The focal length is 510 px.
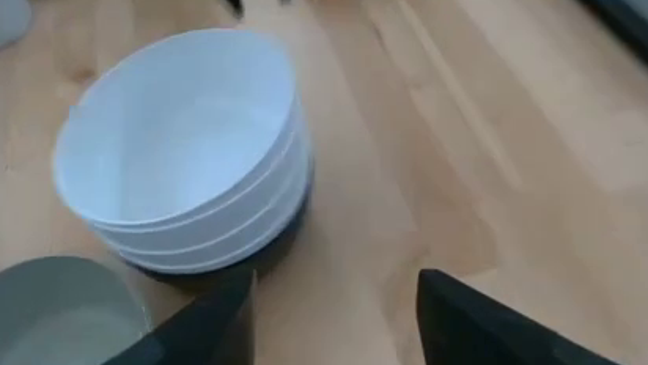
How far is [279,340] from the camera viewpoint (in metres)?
0.335

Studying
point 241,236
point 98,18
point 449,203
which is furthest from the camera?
point 98,18

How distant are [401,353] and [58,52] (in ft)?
1.599

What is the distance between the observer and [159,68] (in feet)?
1.161

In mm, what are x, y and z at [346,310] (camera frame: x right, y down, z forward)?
(15, 87, 343)

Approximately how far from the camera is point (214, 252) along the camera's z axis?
0.295 metres

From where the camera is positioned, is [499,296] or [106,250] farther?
[106,250]

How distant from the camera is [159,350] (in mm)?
68

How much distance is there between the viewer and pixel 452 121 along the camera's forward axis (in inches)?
17.26

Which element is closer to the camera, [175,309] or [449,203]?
[175,309]

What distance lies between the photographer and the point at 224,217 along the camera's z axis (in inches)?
11.04

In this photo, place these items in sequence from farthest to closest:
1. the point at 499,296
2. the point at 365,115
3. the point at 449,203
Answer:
the point at 365,115, the point at 449,203, the point at 499,296

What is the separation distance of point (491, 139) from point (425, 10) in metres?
0.181

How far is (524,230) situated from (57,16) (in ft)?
1.864

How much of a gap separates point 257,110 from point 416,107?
0.159 metres

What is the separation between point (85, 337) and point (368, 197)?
23.1cm

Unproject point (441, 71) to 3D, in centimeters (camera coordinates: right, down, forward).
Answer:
(10.6, -10.0, 47.5)

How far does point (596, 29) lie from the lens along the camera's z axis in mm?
489

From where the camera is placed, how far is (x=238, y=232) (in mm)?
292

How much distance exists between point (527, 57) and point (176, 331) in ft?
1.546

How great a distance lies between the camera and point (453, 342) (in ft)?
0.295

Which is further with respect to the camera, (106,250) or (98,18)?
(98,18)

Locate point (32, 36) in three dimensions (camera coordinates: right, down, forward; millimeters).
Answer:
(-339, -169, 582)
